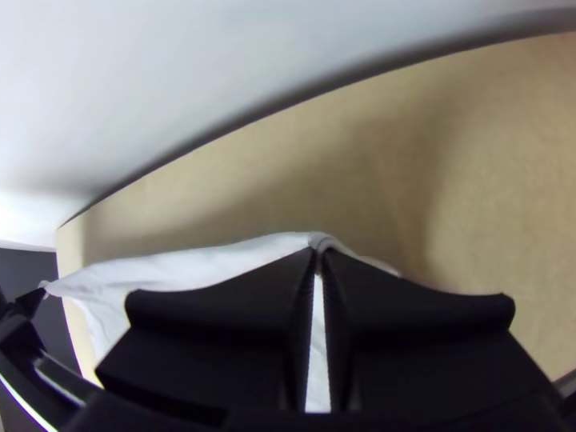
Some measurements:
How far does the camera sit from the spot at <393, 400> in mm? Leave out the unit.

29

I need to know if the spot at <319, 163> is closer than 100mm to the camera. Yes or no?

No

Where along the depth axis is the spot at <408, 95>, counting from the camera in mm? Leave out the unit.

173

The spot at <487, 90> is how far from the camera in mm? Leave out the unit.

143

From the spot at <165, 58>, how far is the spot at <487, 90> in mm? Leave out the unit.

243

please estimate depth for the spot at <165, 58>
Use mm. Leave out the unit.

170

